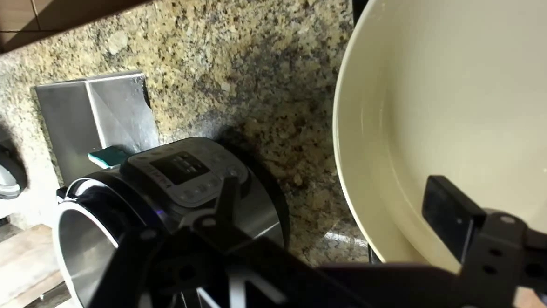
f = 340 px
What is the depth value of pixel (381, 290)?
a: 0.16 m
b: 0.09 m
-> b
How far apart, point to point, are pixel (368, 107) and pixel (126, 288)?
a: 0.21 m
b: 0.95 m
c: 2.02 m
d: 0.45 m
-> a
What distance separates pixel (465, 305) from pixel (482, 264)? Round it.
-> 0.02 m.
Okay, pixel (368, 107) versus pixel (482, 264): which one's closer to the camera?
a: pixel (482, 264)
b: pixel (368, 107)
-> a
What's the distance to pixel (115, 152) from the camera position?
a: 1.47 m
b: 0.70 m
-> b
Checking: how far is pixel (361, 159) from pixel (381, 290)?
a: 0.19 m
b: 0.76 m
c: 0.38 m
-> a
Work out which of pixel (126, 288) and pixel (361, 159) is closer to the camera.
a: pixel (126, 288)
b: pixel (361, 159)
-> a
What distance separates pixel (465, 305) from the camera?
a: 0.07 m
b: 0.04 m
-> a
